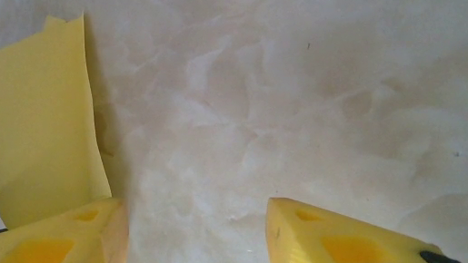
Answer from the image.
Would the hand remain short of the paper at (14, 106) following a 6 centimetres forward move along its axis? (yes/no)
yes
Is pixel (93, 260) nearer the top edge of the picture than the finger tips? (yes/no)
No.
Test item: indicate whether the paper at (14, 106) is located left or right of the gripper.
The paper at (14, 106)? left.
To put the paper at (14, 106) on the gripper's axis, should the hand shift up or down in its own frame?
Shift down.
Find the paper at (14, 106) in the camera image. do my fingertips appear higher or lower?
In the camera image, the fingertips appear lower than the paper at (14, 106).
